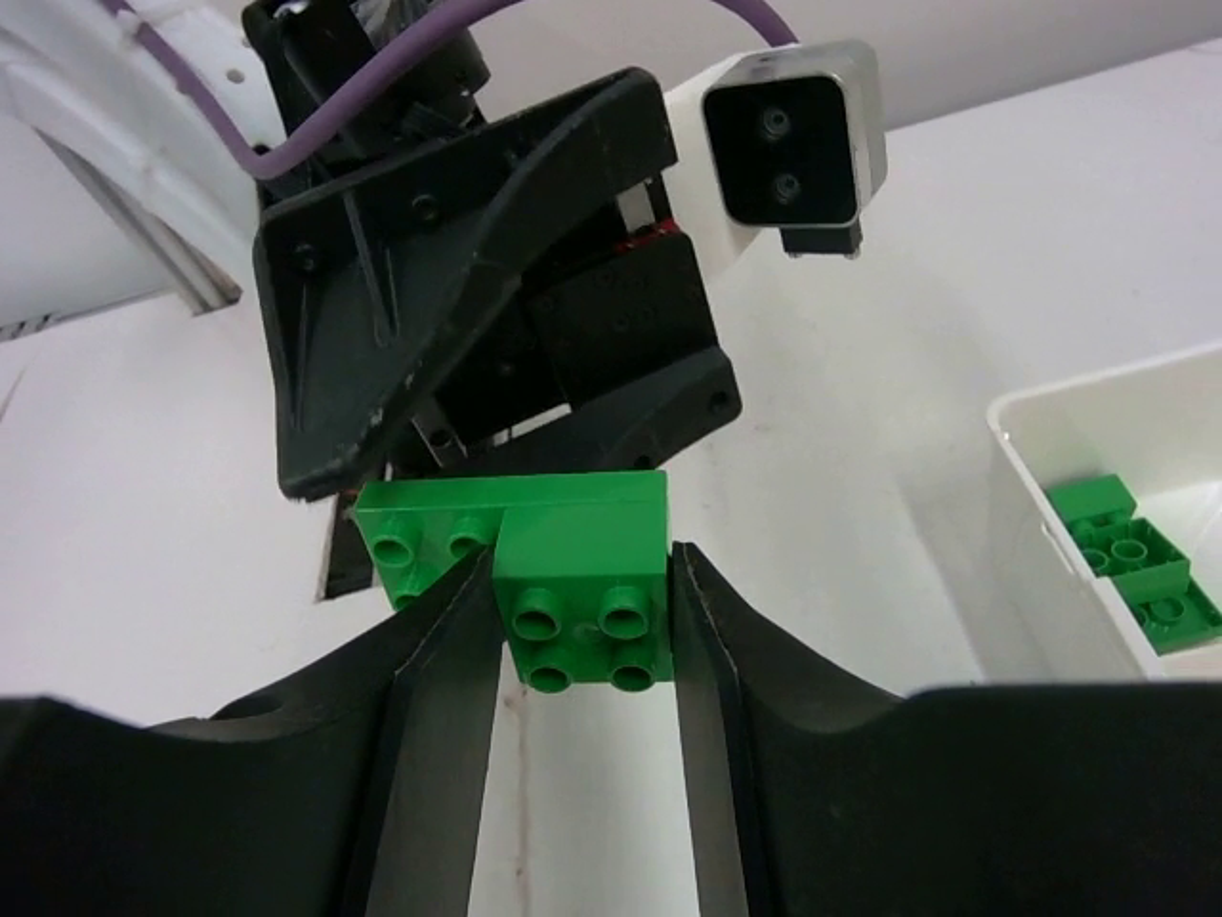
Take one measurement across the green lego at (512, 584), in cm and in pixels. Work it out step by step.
Real span ≈ 3.7 cm
Endpoints: (510, 477), (515, 666)
Span in the image = √((515 − 510)² + (666 − 477)²) = 189 px
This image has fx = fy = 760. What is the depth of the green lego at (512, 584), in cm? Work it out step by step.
Distance = focal length × real span / span in the image = 760 × 3.7 / 189 = 14.9 cm
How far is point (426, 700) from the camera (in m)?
0.086
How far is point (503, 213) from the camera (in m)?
0.163
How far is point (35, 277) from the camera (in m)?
0.765
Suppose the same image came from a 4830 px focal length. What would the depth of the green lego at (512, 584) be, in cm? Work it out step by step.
Distance = focal length × real span / span in the image = 4830 × 3.7 / 189 = 94.6 cm
